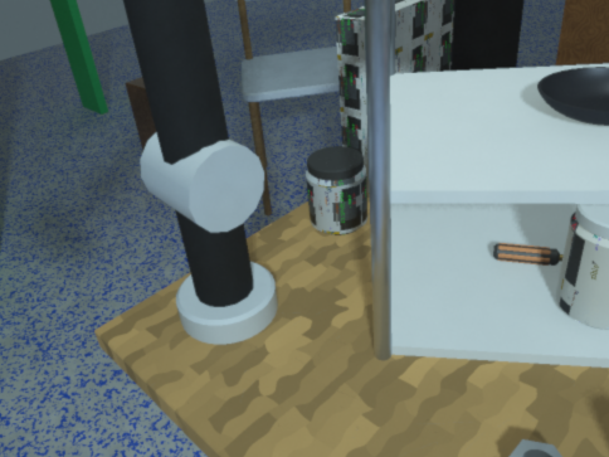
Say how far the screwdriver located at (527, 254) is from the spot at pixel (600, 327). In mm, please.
114 mm

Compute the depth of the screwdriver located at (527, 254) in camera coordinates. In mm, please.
631 mm

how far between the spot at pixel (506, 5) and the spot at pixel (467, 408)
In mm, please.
2018 mm

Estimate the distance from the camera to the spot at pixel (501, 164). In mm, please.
477 mm

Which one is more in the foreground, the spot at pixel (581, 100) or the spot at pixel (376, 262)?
The spot at pixel (376, 262)

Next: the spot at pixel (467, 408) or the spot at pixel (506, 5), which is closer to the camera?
The spot at pixel (467, 408)

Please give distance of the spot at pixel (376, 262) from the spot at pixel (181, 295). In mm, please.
237 mm

